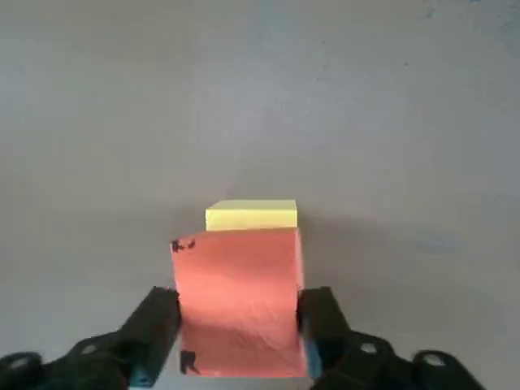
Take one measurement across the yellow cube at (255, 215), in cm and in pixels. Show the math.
Physical span ≈ 6.0 cm
Edges: (205, 215), (296, 215)
Apparent span = 296 − 205 = 91 px
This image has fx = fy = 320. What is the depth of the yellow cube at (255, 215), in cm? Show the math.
Depth = focal length × physical span / apparent span = 320 × 6.0 / 91 = 21.1 cm
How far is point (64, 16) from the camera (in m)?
0.256
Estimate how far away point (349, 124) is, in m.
0.252
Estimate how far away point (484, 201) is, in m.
0.253
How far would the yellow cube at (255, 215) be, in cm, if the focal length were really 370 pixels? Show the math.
Depth = focal length × physical span / apparent span = 370 × 6.0 / 91 = 24.4 cm
